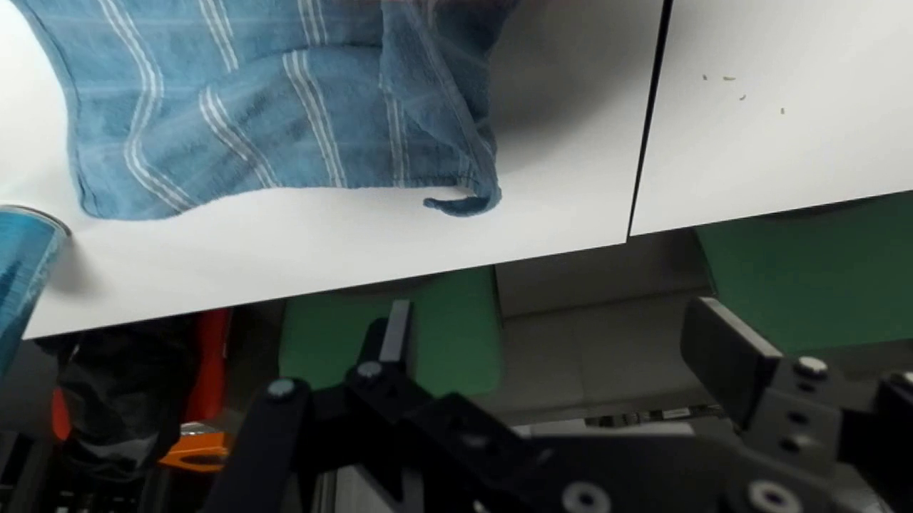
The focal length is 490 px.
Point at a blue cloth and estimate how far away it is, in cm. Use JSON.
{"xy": [236, 95], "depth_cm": 30.1}
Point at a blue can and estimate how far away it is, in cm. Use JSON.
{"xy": [33, 232], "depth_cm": 44.1}
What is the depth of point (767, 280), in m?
0.863
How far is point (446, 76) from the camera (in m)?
0.288
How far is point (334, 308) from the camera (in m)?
1.068
